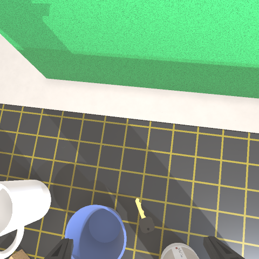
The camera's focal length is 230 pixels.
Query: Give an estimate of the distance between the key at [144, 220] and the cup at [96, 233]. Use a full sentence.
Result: The straight-line distance between the key at [144, 220] and the cup at [96, 233] is 8.0 centimetres.
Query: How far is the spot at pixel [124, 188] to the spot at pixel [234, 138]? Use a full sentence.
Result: The direct distance between the spot at pixel [124, 188] and the spot at pixel [234, 138] works out to 19.6 centimetres.
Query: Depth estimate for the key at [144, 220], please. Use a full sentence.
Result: In camera coordinates, the key at [144, 220] has a depth of 37.2 centimetres.
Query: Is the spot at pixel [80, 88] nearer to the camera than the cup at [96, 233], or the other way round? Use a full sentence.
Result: Between the spot at pixel [80, 88] and the cup at [96, 233], the nearer to the camera turns out to be the cup at [96, 233].
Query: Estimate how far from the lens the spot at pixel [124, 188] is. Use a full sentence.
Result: The estimated depth of the spot at pixel [124, 188] from the camera is 38.6 centimetres.
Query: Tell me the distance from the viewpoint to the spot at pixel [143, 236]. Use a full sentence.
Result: The camera sees the spot at pixel [143, 236] at a depth of 37.0 centimetres.
